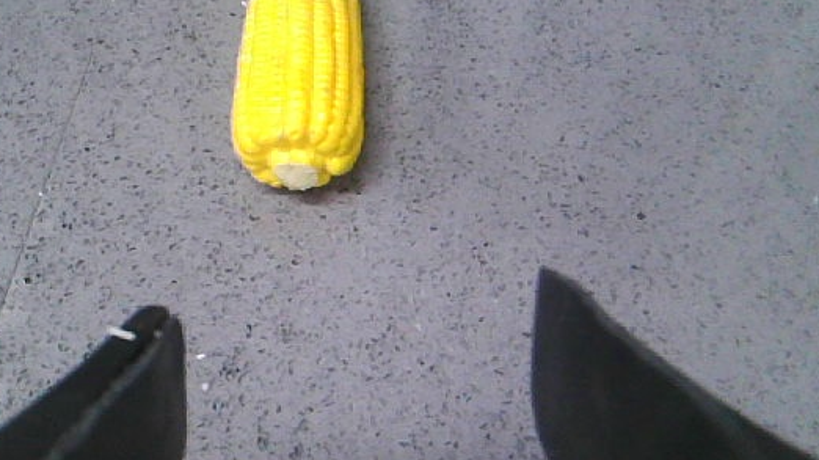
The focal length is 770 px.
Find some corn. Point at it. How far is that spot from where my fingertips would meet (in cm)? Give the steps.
Where the fingertips would meet: at (367, 357), depth ~ 11.7 cm
Corn: at (298, 85), depth ~ 28.5 cm
Forward = object depth - fingertip depth = 28.5 - 11.7 = 16.8 cm
Right of the fingertips ~ -2.1 cm
Down from the fingertips ~ -5.4 cm
Total distance = sqrt(forward**2 + right**2 + down**2) = sqrt(16.8**2 + (-2.1)**2 + (-5.4)**2) = 17.8 cm
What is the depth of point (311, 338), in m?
0.27
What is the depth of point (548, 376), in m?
0.11
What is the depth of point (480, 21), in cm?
37.5
